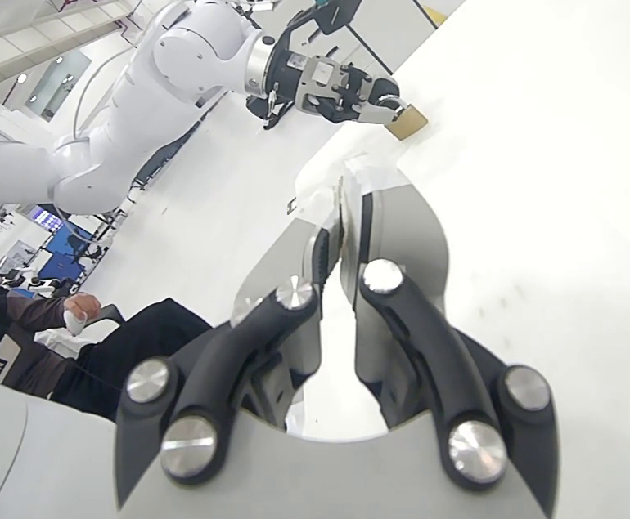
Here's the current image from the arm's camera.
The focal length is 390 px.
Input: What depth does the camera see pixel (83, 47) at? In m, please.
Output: 5.228
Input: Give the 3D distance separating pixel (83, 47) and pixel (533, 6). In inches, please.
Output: 264.7
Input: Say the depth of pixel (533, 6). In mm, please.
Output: 400
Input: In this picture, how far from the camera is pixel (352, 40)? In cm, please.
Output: 218.7
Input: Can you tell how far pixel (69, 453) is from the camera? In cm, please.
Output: 46.6
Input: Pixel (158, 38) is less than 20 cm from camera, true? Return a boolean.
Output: false
